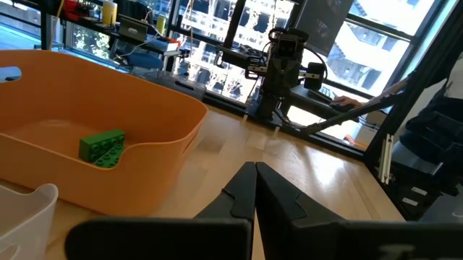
Jaw opening for the green block near 97,144?
Options: 6 centimeters | 3 centimeters
3 centimeters
